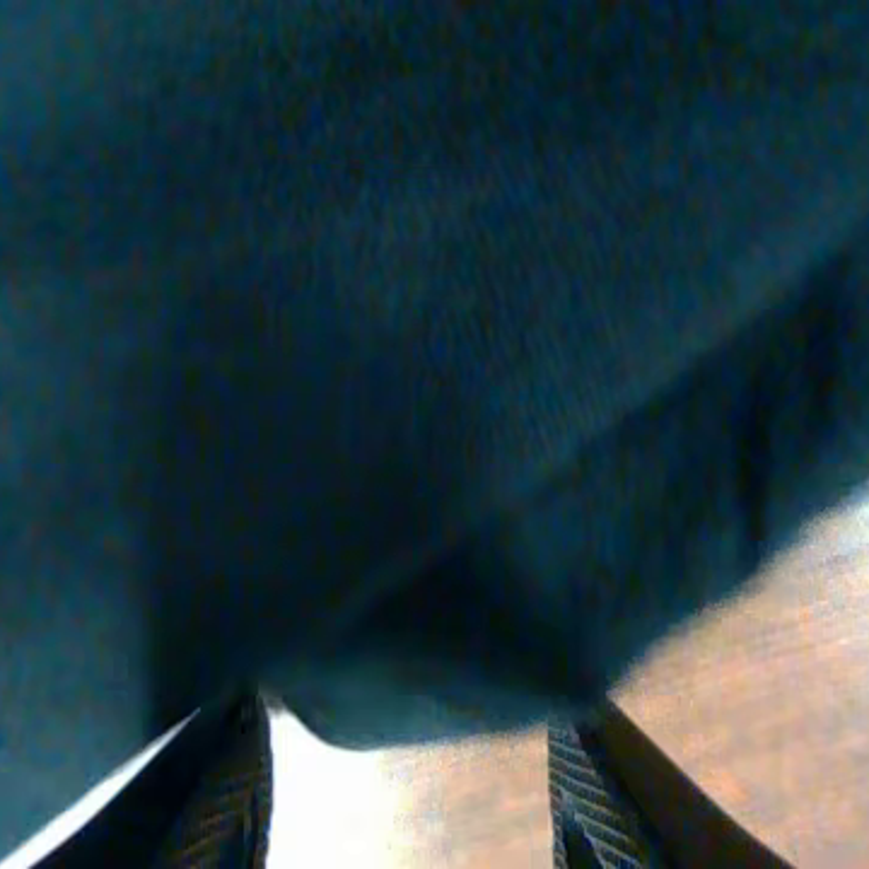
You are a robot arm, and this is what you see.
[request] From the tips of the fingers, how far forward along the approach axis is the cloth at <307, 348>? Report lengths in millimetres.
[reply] Approximately 9 millimeters
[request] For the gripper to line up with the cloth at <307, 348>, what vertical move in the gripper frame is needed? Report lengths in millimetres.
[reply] Up: 44 millimeters
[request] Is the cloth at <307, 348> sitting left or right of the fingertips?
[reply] Left
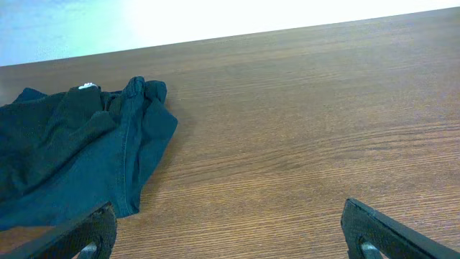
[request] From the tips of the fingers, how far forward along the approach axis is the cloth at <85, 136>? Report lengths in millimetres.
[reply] Approximately 158 millimeters
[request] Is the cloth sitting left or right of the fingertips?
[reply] Left
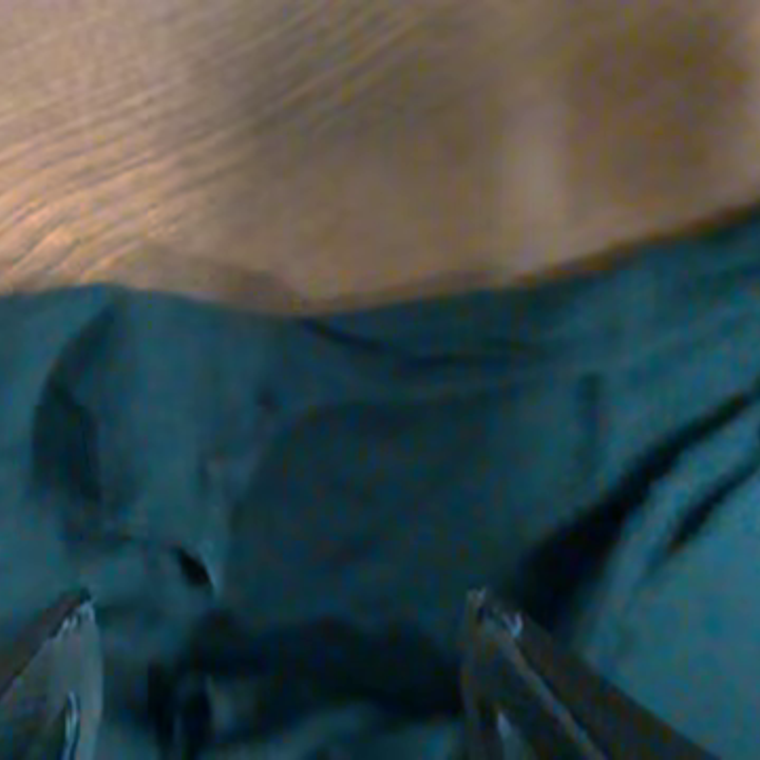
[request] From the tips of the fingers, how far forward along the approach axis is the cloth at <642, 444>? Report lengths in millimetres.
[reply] Approximately 140 millimeters
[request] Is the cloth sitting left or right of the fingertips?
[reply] Right
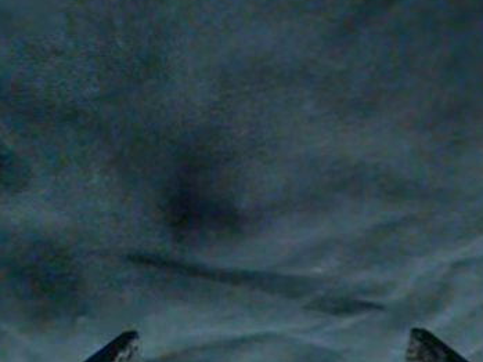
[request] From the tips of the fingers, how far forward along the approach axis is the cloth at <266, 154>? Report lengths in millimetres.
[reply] Approximately 35 millimeters
